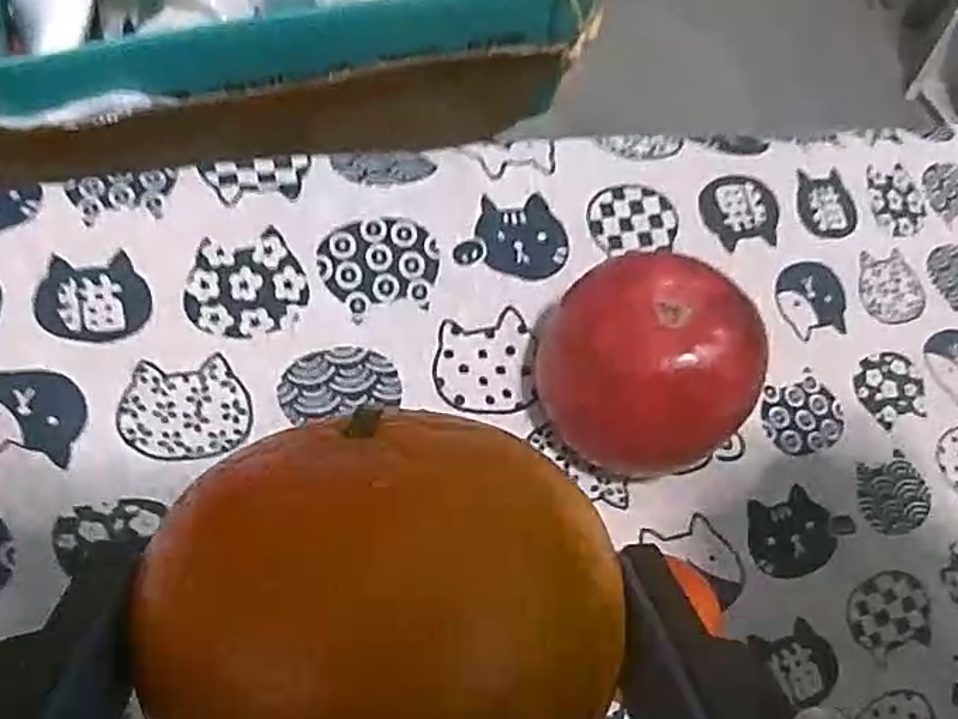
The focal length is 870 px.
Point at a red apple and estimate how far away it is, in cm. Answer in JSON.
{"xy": [652, 354], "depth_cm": 24.2}
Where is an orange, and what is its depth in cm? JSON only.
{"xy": [378, 615], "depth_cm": 8.5}
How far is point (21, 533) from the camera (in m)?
0.223
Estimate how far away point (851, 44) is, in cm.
113.5
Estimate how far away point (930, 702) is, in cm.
24.3
